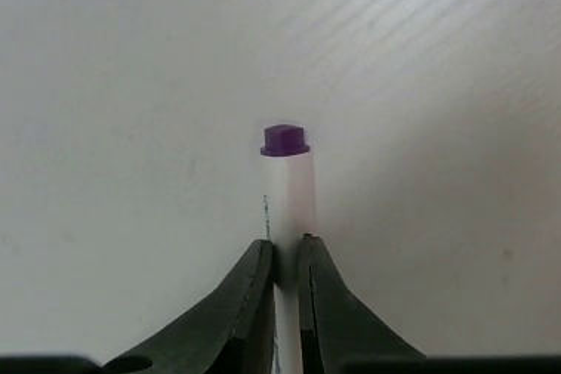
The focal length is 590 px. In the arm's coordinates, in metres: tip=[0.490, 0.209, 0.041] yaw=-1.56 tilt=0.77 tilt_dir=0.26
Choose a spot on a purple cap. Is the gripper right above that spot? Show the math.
Purple cap: pixel (283, 138)
Spot straight below the gripper: (298, 244)
Error right in the image ≈ -0.002 m
Error up in the image ≈ 0.028 m
Image right, in the arm's axes = (cos(yaw), sin(yaw)) = (cos(-1.56), sin(-1.56)) = (0.011, -1.000)
Image up, in the arm's axes = (-sin(yaw), cos(yaw)) = (1.000, 0.011)
Move = error right × image right + error up × image up = -0.002 × (0.011, -1.000) + 0.028 × (1.000, 0.011) = (0.028, 0.002) m
Target = tip + move = (0.490, 0.209) + (0.028, 0.002) = (0.518, 0.211) m
Length of the move = √(0.028² + 0.002²) = 0.028 m
Lined up (within 0.02 m)? 0.028 ≥ 0.02, so no
